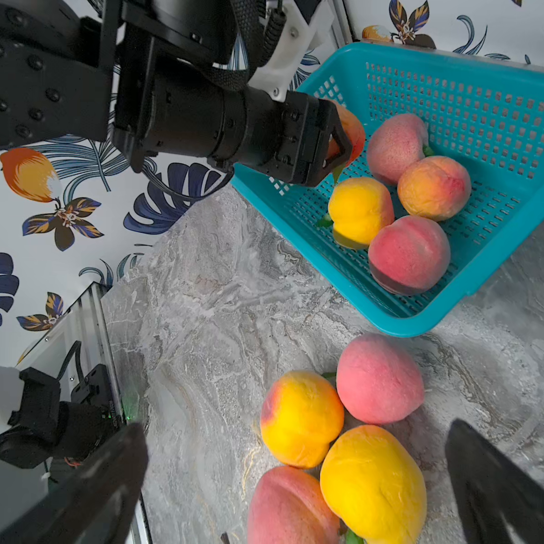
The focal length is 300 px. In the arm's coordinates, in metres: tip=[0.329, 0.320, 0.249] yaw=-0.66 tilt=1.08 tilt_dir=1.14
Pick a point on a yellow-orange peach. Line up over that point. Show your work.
Yellow-orange peach: pixel (352, 132)
Spot straight below the gripper: (389, 462)
Offset right in the picture: about 0.012 m, ignoring height (the point only appears left of the landing spot because of the viewpoint)
Offset up in the picture: about 0.278 m
Picture right, in the arm's axes = (cos(yaw), sin(yaw)) = (cos(-0.66), sin(-0.66)) = (0.790, -0.613)
Picture up, in the arm's axes = (-sin(yaw), cos(yaw)) = (0.613, 0.790)
Move = offset right * picture right + offset up * picture up = 0.012 * (0.790, -0.613) + 0.278 * (0.613, 0.790) = (0.180, 0.212) m
New position = tip + move = (0.329, 0.320) + (0.180, 0.212) = (0.509, 0.532) m
Length of the move = sqrt(0.180^2 + 0.212^2) = 0.278 m
Lined up before the move (within 0.02 m)? 0.278 >= 0.02, so no
